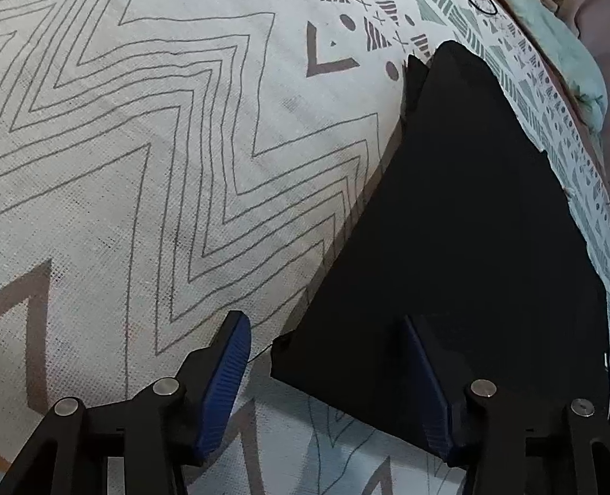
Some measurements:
- Give the depth of the spot at pixel x=366, y=245 relative to the camera.
A) 15.2 centimeters B) 28.7 centimeters C) 54.2 centimeters
- A
- Need depth of the spot at pixel x=138, y=135 from the camera.
A) 24.7 centimeters B) 11.3 centimeters C) 16.7 centimeters D) 36.6 centimeters
- B
- the camera and the spot at pixel x=313, y=172 less than 9 centimeters apart?
A) No B) Yes
- A
- The spot at pixel x=566, y=149 vs the spot at pixel x=82, y=20, which is nearer the lens?
A) the spot at pixel x=566, y=149 B) the spot at pixel x=82, y=20
- B
- Length of the straight line joining the spot at pixel x=313, y=172 and the spot at pixel x=366, y=245?
A) 4.1 centimeters B) 2.6 centimeters
- A
- Which is at a greater distance from the camera, the spot at pixel x=176, y=426 or the spot at pixel x=243, y=37?
A) the spot at pixel x=243, y=37 B) the spot at pixel x=176, y=426
- A
